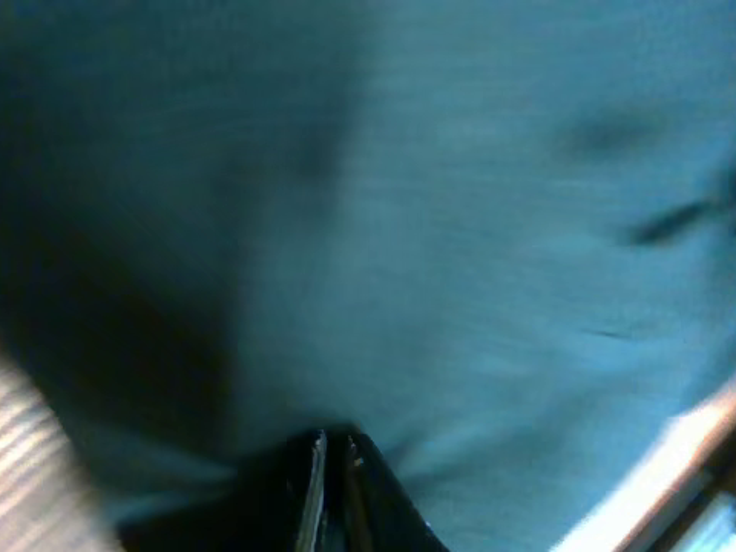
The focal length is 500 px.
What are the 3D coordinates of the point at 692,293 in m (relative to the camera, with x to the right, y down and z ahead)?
(0.137, 0.007, 0.219)

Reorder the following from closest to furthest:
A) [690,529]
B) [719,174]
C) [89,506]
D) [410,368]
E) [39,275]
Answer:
1. [39,275]
2. [89,506]
3. [410,368]
4. [719,174]
5. [690,529]

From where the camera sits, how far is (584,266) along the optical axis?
0.176m

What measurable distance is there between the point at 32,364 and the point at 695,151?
220mm

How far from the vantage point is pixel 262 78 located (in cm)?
10.2

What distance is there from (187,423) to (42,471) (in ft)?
0.107

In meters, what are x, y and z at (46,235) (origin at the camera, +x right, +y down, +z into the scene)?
(-0.061, -0.008, 0.091)

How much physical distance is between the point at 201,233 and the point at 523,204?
0.096m

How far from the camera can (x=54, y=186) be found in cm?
8.9

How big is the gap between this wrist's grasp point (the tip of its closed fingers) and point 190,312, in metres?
0.044

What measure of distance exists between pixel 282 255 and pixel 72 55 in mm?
56

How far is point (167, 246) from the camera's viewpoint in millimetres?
102

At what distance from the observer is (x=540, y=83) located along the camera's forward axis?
0.141 meters

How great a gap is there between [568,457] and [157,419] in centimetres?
17.0

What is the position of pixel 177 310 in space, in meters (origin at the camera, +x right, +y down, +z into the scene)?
(-0.042, 0.008, 0.107)

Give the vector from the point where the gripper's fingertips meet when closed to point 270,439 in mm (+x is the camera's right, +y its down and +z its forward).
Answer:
(-19, 9, 34)

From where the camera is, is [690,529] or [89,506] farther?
[690,529]

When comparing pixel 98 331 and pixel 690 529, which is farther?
pixel 690 529

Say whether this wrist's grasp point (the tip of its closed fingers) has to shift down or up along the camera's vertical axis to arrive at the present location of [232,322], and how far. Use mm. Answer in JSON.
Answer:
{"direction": "up", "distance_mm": 23}

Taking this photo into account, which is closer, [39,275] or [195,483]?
[39,275]

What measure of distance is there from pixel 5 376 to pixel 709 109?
232 mm

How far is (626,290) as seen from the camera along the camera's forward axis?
0.194 m

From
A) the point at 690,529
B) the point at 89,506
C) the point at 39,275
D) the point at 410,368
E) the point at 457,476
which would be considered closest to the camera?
the point at 39,275

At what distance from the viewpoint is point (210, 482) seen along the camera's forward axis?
12.5 cm

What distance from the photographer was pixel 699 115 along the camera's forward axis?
0.605ft

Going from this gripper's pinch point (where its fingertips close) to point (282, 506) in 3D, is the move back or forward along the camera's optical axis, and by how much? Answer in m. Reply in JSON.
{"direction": "back", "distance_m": 0.032}

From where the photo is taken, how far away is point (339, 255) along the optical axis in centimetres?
12.3
